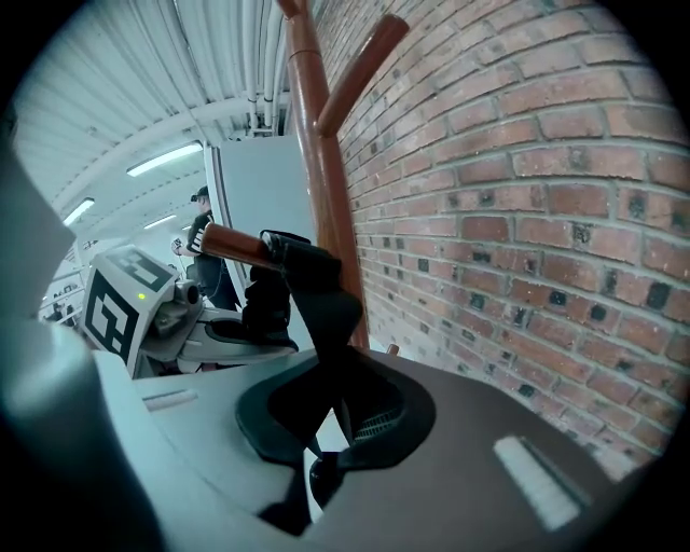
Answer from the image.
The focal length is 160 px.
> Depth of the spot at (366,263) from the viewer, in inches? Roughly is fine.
32 inches
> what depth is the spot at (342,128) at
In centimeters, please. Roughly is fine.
61 centimeters
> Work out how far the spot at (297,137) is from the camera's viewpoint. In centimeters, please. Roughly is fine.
56 centimeters
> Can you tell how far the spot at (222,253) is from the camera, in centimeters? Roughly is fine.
9 centimeters
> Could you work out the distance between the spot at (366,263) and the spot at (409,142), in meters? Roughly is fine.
0.56 meters
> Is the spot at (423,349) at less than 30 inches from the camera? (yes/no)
Yes
